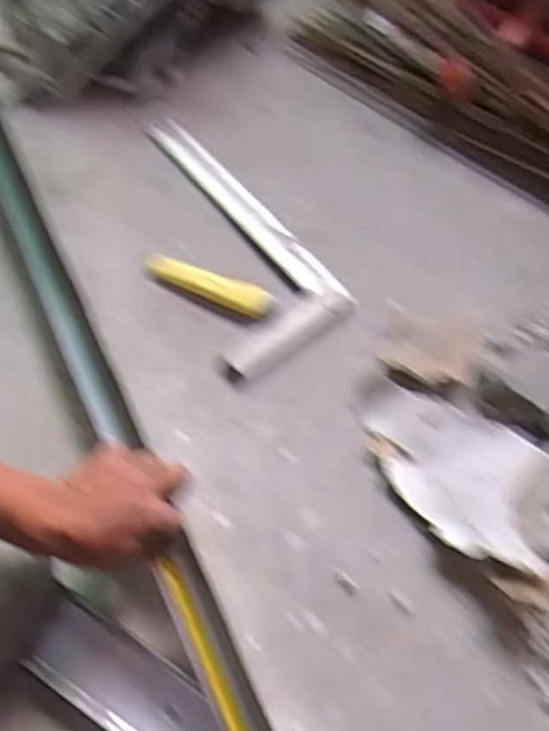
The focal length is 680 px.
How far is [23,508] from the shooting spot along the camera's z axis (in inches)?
20.35

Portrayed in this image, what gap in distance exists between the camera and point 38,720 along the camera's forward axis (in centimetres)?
57.7

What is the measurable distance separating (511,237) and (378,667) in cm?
53.7

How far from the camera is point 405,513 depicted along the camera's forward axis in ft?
2.26

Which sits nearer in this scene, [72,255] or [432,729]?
[432,729]

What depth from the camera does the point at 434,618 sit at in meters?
0.64

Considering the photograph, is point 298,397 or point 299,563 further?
point 298,397

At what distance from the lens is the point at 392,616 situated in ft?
2.10

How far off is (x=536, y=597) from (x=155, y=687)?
36.1 centimetres

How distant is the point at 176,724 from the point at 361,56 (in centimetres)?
86.8

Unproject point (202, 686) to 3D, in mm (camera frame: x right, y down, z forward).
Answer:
(-65, 291, 592)

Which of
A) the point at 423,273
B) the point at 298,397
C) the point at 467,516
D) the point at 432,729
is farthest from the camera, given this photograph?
the point at 423,273

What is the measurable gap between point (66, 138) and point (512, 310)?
0.59 metres

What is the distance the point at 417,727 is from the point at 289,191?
23.88 inches

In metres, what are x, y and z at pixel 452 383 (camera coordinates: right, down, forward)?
(0.189, 0.021, 0.747)

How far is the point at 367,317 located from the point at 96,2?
1.714ft

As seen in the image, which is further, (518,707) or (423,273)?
(423,273)

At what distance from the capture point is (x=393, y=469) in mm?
709

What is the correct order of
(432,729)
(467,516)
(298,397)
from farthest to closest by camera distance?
(298,397), (467,516), (432,729)

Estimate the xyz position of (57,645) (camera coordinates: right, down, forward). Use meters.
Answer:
(-0.206, 0.266, 0.616)

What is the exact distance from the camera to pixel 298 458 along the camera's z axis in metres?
0.71

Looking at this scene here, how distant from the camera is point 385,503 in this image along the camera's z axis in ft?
2.28

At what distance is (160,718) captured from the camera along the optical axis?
23.59 inches
